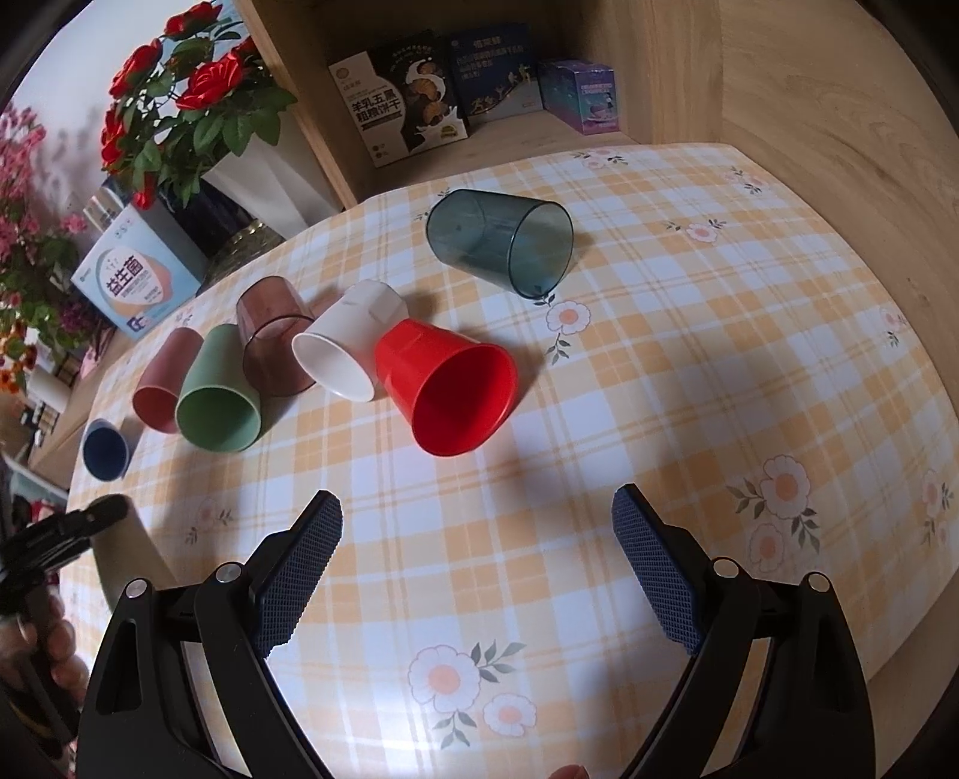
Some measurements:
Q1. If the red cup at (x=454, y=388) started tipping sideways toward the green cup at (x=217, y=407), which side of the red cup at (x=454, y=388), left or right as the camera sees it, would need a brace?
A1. Left

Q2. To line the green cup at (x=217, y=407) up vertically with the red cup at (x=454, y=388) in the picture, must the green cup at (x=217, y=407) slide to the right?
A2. Yes

